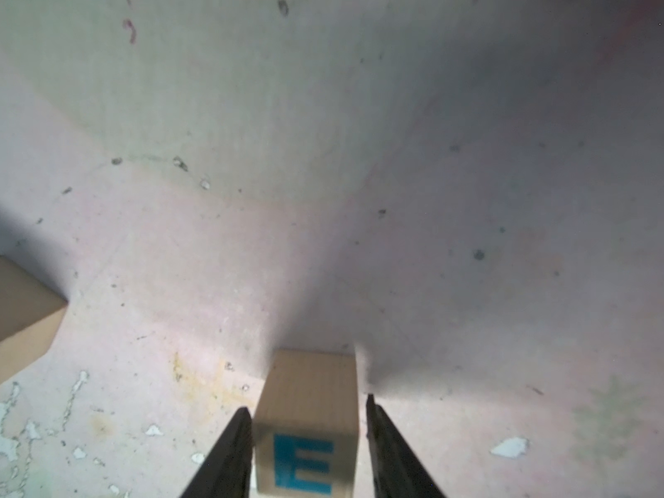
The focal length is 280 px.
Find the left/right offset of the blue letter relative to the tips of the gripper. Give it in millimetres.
left: 4 mm

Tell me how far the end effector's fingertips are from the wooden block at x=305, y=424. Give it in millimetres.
23 mm

